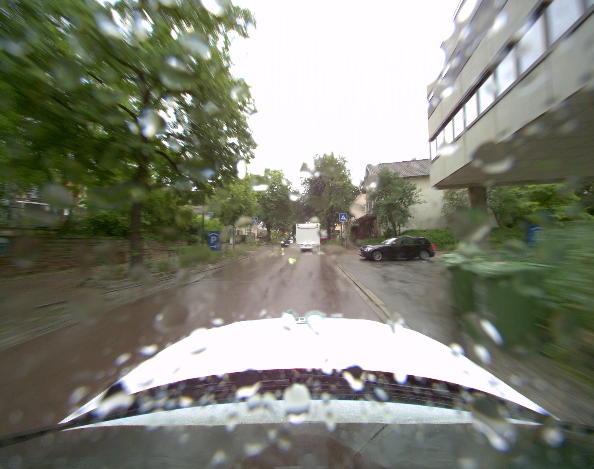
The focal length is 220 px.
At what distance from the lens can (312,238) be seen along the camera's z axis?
20430 mm

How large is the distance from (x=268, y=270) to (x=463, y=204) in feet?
68.7

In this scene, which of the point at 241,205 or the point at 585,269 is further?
the point at 241,205

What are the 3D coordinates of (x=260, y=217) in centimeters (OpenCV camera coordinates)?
(-580, -220, 3182)

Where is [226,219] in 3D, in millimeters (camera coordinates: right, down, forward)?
(-6329, -1194, 18882)

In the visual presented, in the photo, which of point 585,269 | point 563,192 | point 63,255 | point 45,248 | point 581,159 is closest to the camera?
point 585,269

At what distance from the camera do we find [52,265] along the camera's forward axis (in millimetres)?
9141

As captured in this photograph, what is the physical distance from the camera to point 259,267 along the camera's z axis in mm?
10828

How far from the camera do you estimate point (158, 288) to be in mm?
6865

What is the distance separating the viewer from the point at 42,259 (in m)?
8.83

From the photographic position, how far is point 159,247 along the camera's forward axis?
15.6m

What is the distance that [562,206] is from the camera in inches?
768

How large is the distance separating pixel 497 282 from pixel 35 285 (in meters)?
10.9

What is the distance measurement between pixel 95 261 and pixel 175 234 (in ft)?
27.2

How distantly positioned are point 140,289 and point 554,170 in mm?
22129

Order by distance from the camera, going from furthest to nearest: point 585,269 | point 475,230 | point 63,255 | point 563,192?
point 563,192 → point 475,230 → point 63,255 → point 585,269

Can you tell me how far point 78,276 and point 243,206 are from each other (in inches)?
377

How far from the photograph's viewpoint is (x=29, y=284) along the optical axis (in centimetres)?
665

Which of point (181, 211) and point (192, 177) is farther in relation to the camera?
point (181, 211)

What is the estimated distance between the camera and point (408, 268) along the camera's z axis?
9.41m

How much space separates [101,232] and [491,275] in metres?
16.7

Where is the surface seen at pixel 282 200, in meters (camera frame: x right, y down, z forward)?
(-3.17, -5.41, 37.12)
